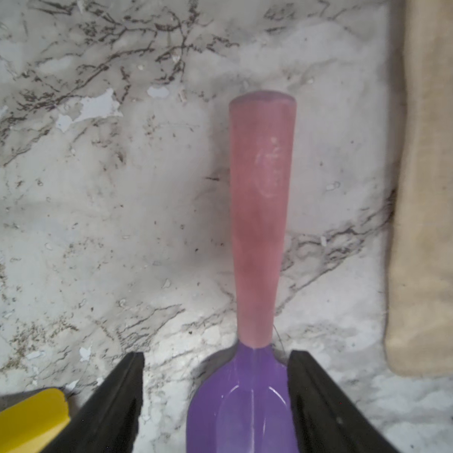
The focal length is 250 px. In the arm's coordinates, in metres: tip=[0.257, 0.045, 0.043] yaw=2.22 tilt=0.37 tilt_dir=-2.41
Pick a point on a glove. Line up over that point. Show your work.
Glove: pixel (449, 196)
Where the gripper would land: (213, 319)
Error right in the picture ~ 0.114 m
Error up in the picture ~ 0.061 m
Picture right, in the arm's axes = (cos(yaw), sin(yaw)) = (cos(2.22), sin(2.22)) = (-0.605, 0.797)
Picture up, in the arm's axes = (-sin(yaw), cos(yaw)) = (-0.797, -0.605)
Move = error right * picture right + error up * picture up = 0.114 * (-0.605, 0.797) + 0.061 * (-0.797, -0.605) = (-0.118, 0.054) m
Target = tip + move = (0.257, 0.045) + (-0.118, 0.054) = (0.139, 0.099) m
Length of the move = sqrt((-0.118)**2 + 0.054**2) = 0.130 m
Already lined up (within 0.02 m)? 0.130 >= 0.02, so no
